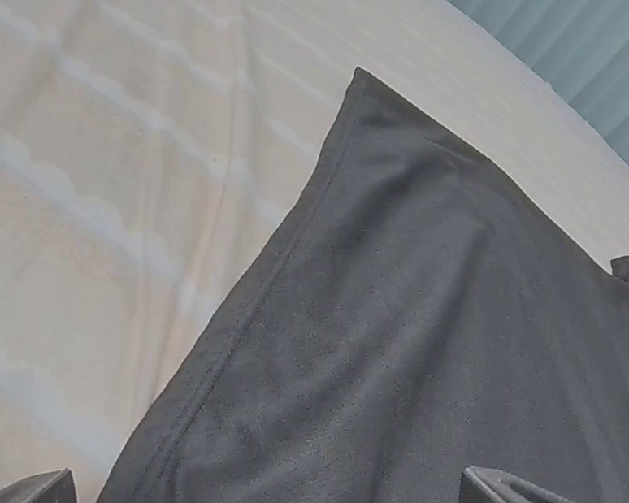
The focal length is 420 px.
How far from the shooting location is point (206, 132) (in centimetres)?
23.7

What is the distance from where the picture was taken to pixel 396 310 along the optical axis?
0.222 meters

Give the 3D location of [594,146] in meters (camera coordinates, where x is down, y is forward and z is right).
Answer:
(-0.270, 0.965, 0.715)

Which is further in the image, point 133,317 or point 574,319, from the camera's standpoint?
point 574,319

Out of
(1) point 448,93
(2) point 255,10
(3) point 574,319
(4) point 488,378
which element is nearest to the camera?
(4) point 488,378

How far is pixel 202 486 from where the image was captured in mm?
128

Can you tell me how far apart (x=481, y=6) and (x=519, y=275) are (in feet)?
4.763

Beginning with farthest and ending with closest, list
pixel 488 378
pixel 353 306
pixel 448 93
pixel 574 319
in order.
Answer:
pixel 448 93, pixel 574 319, pixel 488 378, pixel 353 306

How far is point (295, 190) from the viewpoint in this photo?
0.247m

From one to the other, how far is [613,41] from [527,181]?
4.303 ft

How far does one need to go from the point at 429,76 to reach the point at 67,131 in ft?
1.488

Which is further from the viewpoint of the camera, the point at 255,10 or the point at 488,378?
the point at 255,10

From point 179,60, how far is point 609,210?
2.317 feet

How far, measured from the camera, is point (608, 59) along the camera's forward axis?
1.298 m

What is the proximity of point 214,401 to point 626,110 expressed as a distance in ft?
5.970

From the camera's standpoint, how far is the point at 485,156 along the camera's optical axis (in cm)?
41.2

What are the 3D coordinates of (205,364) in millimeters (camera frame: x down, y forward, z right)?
(44, 158, -42)

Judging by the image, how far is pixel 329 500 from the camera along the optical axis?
0.147m

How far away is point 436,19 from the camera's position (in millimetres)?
812

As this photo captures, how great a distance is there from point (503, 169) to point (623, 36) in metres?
1.360

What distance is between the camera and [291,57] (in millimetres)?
350

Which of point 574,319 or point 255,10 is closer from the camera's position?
point 574,319

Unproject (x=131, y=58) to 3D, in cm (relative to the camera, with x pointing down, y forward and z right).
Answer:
(-12.8, 24.6, -11.7)
